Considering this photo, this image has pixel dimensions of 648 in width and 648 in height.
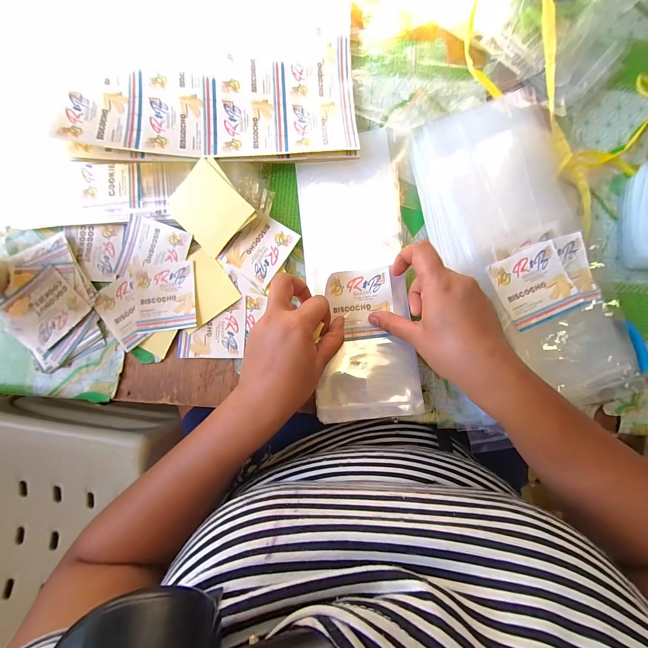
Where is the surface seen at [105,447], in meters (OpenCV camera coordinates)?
(-0.309, 0.175, 0.401)

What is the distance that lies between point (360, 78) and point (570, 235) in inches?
11.32

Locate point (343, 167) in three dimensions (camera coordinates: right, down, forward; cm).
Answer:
(2.1, -16.9, 30.5)

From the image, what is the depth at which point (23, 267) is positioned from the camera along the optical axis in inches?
12.15

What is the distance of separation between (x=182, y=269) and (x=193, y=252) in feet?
0.071

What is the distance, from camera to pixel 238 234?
0.312 meters

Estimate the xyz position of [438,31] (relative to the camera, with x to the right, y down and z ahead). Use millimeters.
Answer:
(131, -335, 324)

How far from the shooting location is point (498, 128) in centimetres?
29.8

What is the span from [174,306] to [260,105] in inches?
9.26

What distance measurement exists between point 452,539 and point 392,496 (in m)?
0.039

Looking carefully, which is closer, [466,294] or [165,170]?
[466,294]

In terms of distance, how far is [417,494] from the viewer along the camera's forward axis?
18.4 cm

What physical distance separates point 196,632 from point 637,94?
1.974 feet

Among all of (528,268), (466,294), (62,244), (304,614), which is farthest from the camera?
(62,244)

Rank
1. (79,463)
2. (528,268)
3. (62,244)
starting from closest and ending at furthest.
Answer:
(528,268) → (62,244) → (79,463)

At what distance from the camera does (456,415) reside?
302 mm

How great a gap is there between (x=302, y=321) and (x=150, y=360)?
0.192 meters

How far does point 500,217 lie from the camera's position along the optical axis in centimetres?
28.7

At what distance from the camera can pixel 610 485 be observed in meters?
0.200

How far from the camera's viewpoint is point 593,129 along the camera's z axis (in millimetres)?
325

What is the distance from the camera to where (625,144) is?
0.318m

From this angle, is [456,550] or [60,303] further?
[60,303]

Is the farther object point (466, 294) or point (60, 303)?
point (60, 303)
